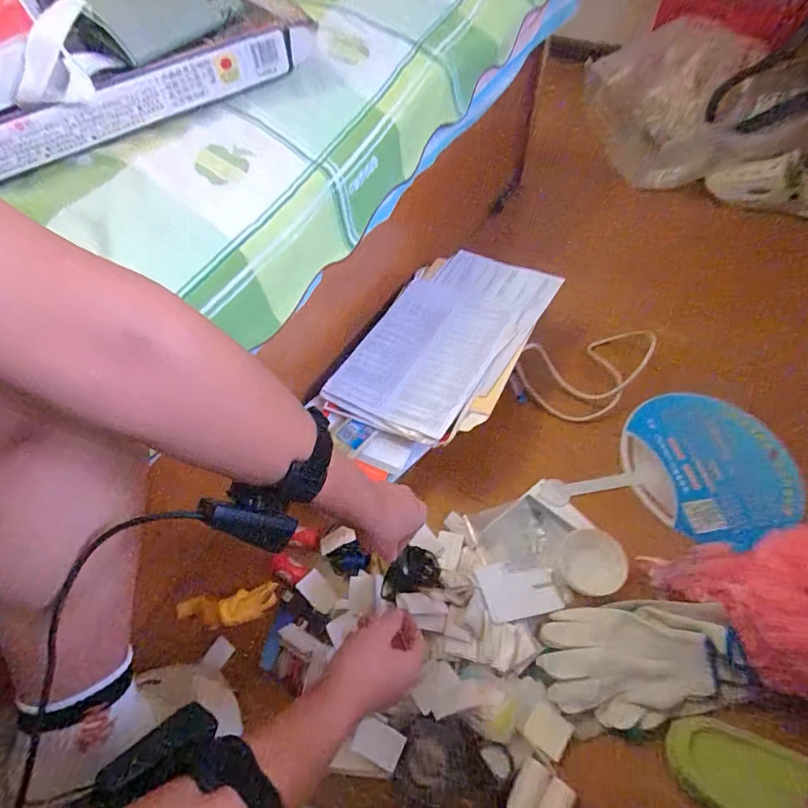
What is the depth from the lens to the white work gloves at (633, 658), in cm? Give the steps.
Edge pixels: (547, 693), (747, 666)
True size across the view ~ 23.9 cm
Size in pixels = sqrt((747 - 547)**2 + (693 - 666)**2) = 202 px
Focal length ~ 470 px
Depth = focal length * true size / size in pixels = 470 * 23.9 / 202 = 55.6 cm
